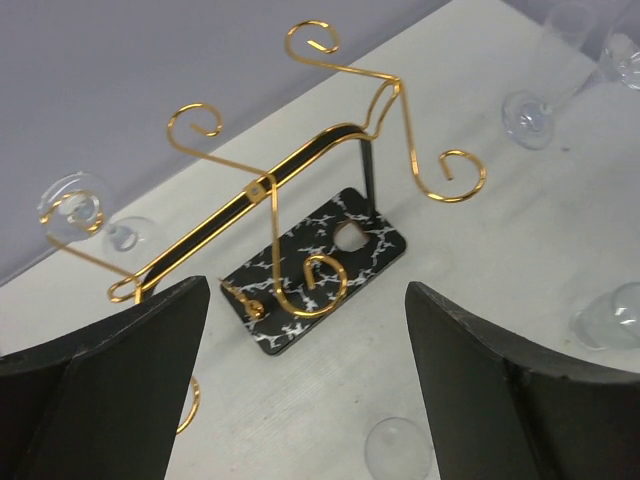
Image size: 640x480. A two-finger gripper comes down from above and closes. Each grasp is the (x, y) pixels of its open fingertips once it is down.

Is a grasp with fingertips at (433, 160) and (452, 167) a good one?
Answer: Yes

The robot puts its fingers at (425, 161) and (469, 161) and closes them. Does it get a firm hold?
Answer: No

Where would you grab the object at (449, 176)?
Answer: [[432, 163], [454, 167]]

